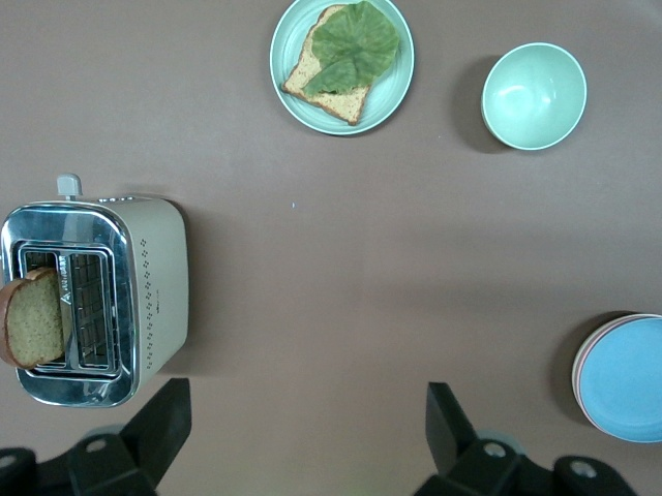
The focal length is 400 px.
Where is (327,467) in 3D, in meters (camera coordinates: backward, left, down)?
(-0.681, 0.012, 0.368)

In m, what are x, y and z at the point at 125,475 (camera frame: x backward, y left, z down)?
(-0.087, 0.045, 0.049)

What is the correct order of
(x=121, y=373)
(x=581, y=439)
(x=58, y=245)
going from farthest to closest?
(x=581, y=439), (x=121, y=373), (x=58, y=245)

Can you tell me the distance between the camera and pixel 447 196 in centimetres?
59.6

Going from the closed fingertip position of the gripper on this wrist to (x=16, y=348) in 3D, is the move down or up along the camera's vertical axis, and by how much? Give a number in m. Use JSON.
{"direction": "down", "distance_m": 0.041}

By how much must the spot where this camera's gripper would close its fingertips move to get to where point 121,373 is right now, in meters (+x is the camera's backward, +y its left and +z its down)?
(-0.315, 0.246, 0.084)

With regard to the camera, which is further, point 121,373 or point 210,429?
point 210,429

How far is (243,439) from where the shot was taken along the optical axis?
678 mm

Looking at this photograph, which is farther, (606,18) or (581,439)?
(581,439)

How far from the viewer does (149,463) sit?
118 millimetres

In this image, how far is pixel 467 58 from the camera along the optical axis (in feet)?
1.84

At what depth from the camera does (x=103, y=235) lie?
1.457ft

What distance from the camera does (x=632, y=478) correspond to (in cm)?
66.3

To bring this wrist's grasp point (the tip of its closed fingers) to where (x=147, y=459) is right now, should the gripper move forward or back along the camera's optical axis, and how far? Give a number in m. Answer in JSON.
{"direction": "back", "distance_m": 0.047}

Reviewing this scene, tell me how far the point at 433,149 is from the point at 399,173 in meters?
0.06

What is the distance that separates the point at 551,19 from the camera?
1.803 ft

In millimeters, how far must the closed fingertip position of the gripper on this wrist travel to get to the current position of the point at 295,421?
553

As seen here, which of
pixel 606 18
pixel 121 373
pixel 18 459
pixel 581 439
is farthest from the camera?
pixel 581 439

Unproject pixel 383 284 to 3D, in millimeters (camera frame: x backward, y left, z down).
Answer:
(-623, -76, 50)

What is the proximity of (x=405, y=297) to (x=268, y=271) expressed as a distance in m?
0.22

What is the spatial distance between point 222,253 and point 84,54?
1.152 ft

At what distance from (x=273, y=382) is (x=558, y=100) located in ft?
1.96

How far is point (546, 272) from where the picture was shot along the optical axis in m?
0.61

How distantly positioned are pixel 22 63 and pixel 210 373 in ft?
1.79

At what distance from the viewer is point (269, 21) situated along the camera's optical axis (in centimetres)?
56.3

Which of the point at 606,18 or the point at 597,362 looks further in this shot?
the point at 597,362

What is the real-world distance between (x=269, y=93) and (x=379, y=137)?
0.17m
